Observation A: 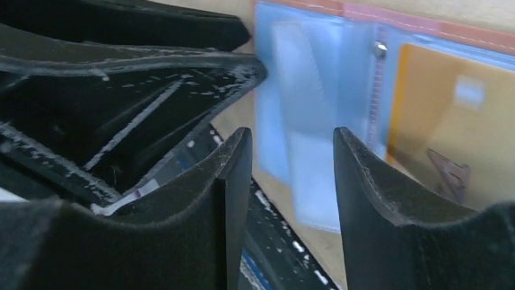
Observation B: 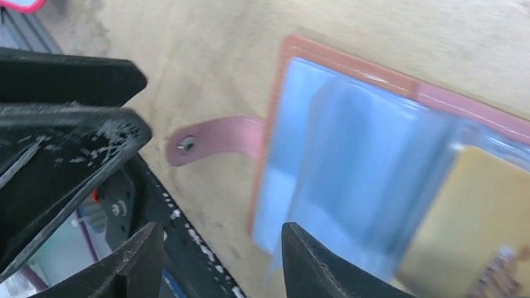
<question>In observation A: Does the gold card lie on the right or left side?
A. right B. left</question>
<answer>A. right</answer>
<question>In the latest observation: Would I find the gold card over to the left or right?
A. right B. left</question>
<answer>A. right</answer>
